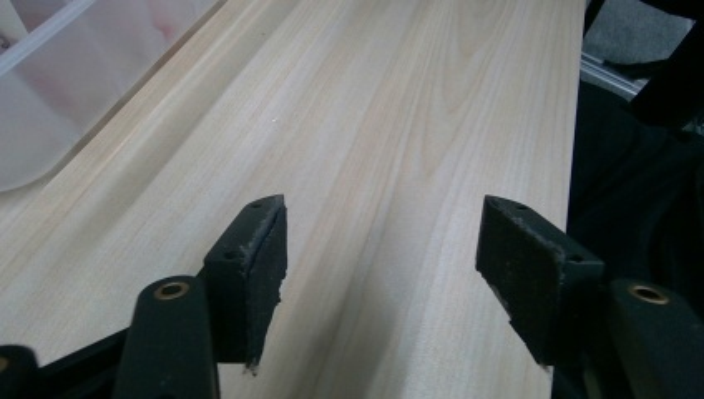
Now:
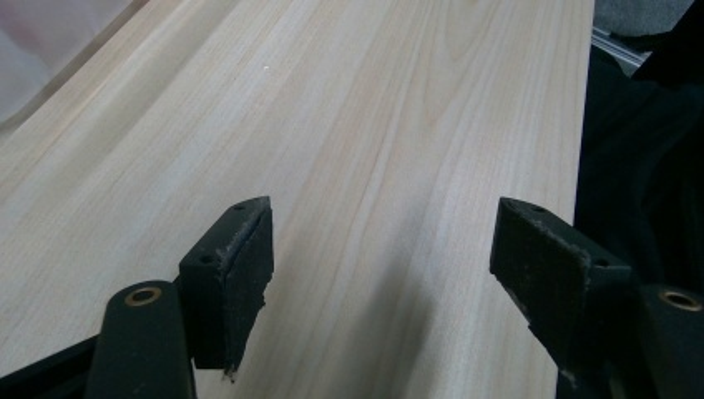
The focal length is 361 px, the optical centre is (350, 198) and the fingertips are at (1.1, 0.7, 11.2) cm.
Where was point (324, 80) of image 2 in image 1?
[329, 133]
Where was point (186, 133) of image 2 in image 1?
[202, 186]
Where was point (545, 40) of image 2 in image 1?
[535, 92]
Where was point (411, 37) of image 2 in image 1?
[410, 91]
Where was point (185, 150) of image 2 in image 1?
[200, 202]
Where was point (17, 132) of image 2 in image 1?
[48, 186]
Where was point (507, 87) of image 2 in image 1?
[499, 137]
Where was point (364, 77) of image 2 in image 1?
[366, 130]
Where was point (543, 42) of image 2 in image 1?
[533, 94]
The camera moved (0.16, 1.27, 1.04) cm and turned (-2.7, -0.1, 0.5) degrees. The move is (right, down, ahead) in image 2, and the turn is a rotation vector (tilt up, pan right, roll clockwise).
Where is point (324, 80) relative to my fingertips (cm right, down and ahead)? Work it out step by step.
Match in image 1: (329, 133)
Lens distortion: small
Without the rotation = (329, 133) rotated by (2.7, 0.1, -0.5) degrees = (329, 115)
Disparity in y = 115 − 80 = 35 px
Pixels from centre = 115 − 198 = -83 px
Depth = (focal length × move down − pixels from centre × move ahead) ÷ disparity = (361 × 1.27 − (-83) × 1.04) ÷ 35 = (458.47 − (-86.32)) ÷ 35 = 544.79 ÷ 35 = 15.6 cm
Right of the camera = (x − centre x) × depth ÷ focal length = (324 − 350) × 15.6 ÷ 361 = -1.1 cm
Down from the camera = (y − centre y) × depth ÷ focal length = (80 − 198) × 15.6 ÷ 361 = -5.1 cm
From the fingertips = (right, down, depth) − fingertips = (-1.1, -5.1, 15.6) − (1.1, 0.7, 11.2) = (-2.2, -5.8, 4.4) cm
Between the fingers? no
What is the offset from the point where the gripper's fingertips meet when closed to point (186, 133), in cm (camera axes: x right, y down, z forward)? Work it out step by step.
Match in image 1: (202, 186)
Lens distortion: small
Without the rotation = (202, 186) rotated by (2.7, 0.1, -0.5) degrees = (202, 170)
Disparity in y = 170 − 133 = 37 px
Pixels from centre = 170 − 198 = -28 px
Depth = (focal length × move down − pixels from centre × move ahead) ÷ disparity = (361 × 1.27 − (-28) × 1.04) ÷ 37 = (458.47 − (-29.12)) ÷ 37 = 487.59 ÷ 37 = 13.2 cm
Right of the camera = (x − centre x) × depth ÷ focal length = (186 − 350) × 13.2 ÷ 361 = -6.0 cm
Down from the camera = (y − centre y) × depth ÷ focal length = (133 − 198) × 13.2 ÷ 361 = -2.4 cm
From the fingertips = (right, down, depth) − fingertips = (-6.0, -2.4, 13.2) − (1.1, 0.7, 11.2) = (-7.1, -3.1, 2.0) cm
Between the fingers? no
